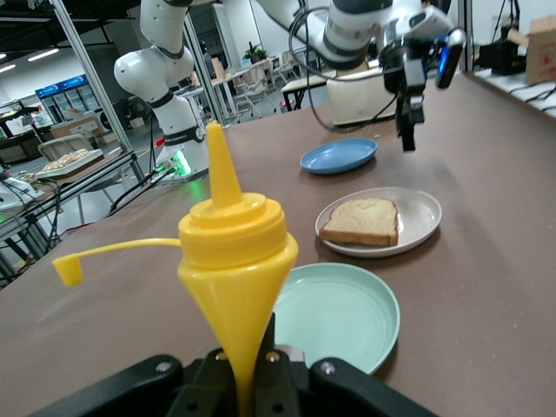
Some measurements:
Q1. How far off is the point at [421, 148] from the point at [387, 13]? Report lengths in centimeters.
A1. 33.7 cm

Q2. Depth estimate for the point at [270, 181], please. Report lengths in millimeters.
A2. 882 mm

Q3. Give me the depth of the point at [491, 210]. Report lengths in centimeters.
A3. 51.8 cm

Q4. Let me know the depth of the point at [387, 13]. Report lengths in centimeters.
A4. 57.8 cm

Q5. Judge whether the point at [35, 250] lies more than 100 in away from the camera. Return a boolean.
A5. False

